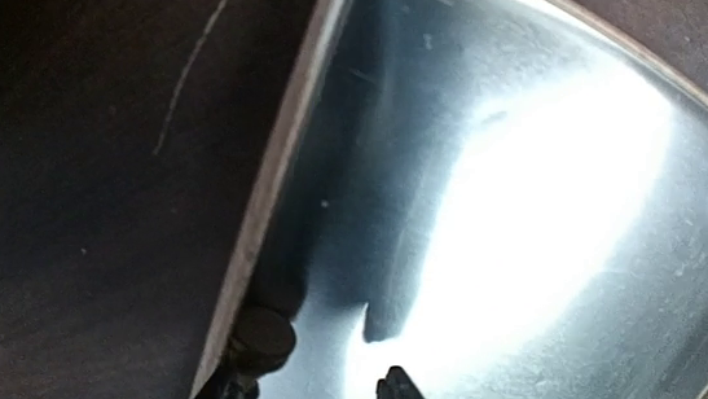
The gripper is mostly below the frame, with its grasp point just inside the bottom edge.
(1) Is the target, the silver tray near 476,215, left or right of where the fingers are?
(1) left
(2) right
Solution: (2)
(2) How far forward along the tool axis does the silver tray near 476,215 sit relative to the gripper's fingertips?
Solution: 1.9 centimetres.
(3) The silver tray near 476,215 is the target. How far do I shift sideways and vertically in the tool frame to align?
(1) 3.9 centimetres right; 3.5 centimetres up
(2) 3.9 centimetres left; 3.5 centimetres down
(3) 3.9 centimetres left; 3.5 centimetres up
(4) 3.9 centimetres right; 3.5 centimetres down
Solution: (1)
